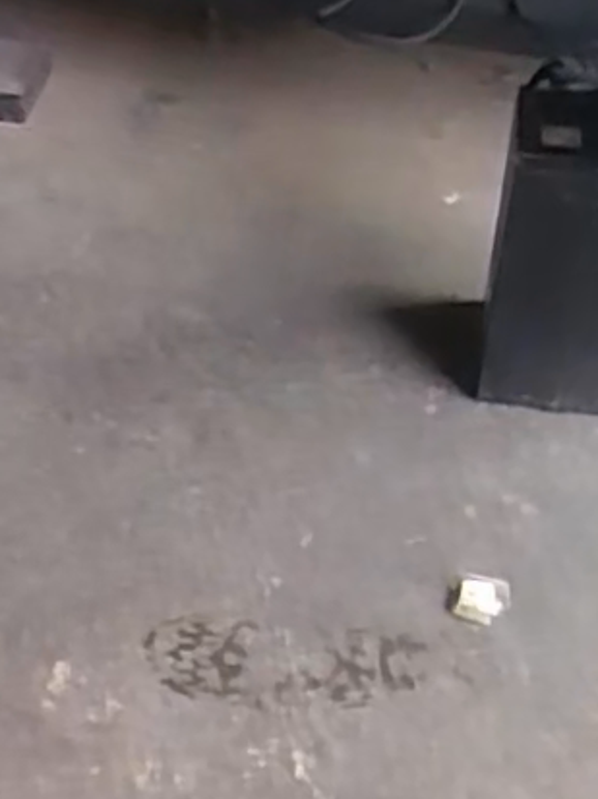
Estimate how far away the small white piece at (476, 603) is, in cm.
94.0
